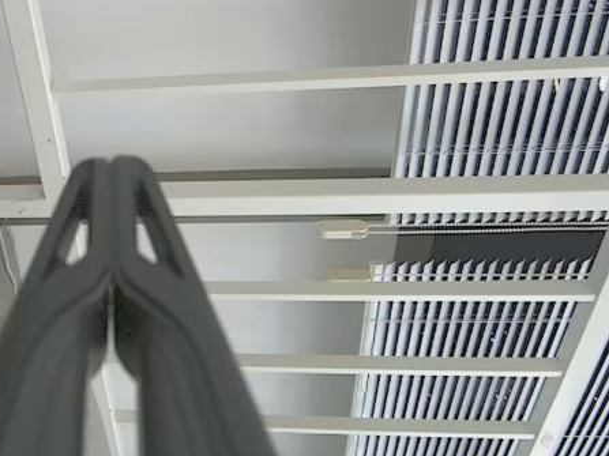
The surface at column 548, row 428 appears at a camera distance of 138.0 centimetres.
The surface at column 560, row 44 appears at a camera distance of 92.4 centimetres.
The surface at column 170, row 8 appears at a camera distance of 101.5 centimetres.
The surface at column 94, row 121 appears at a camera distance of 108.8 centimetres.
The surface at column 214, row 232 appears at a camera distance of 128.1 centimetres.
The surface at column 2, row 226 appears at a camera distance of 118.9 centimetres.
